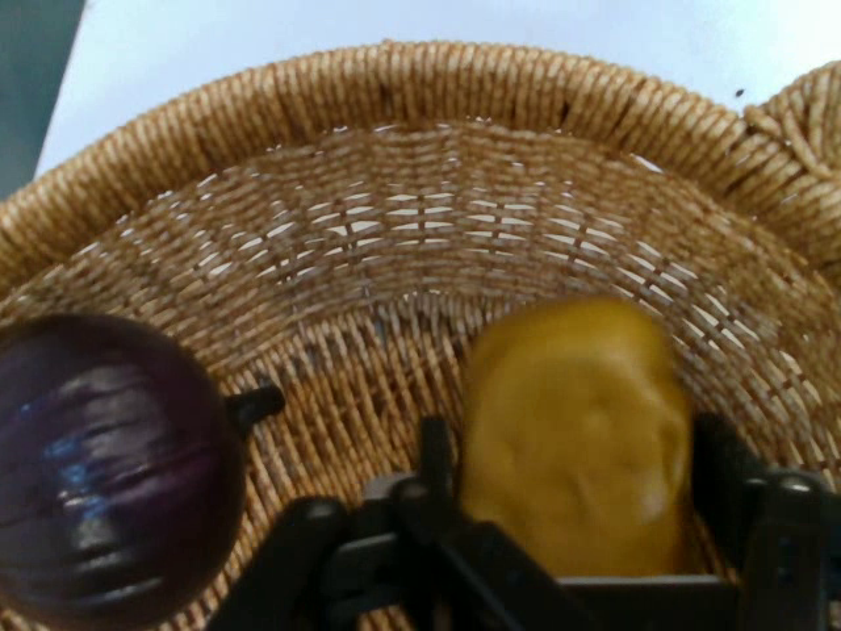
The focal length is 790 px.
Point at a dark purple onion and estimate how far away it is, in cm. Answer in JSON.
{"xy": [124, 452], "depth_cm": 17.5}
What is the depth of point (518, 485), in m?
0.170
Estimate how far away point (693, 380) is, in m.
0.217
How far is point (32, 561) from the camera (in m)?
0.171
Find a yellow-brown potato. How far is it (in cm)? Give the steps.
Location: (580, 427)
Edges: (465, 437), (690, 437)
Apparent span = 690 - 465 = 225 px
Physical span: about 4.8 cm
Depth = focal length * physical span / apparent span = 790 * 4.8 / 225 = 16.9 cm
